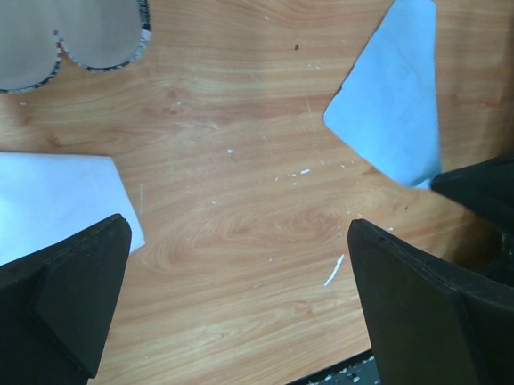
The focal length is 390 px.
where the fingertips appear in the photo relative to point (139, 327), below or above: Above
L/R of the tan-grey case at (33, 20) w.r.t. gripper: Left
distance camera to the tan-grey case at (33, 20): 8.2 in
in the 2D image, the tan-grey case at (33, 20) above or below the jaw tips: Above
